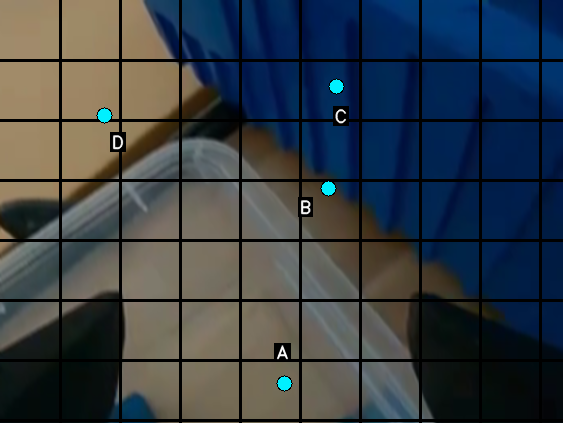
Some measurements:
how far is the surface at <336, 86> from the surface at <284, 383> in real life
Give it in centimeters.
Approx. 18.8 centimetres
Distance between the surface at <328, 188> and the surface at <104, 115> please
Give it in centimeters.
Approx. 23.0 centimetres
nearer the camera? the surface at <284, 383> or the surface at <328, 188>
The surface at <284, 383>
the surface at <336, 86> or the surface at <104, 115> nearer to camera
The surface at <336, 86>
